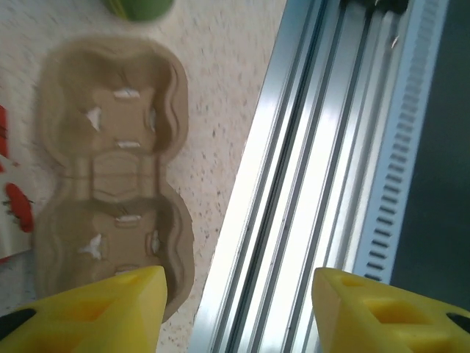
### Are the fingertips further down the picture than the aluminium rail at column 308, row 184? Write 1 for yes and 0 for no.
1

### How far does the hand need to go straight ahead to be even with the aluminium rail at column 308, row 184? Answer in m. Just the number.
0.172

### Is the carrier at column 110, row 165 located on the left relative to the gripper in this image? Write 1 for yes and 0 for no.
1

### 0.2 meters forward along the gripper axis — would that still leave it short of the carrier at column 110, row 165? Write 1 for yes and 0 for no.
0

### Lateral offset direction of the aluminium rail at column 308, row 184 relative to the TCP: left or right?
right

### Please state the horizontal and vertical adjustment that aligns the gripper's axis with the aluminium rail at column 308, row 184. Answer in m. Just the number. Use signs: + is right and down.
0.066, 0.057

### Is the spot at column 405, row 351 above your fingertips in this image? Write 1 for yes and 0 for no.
0

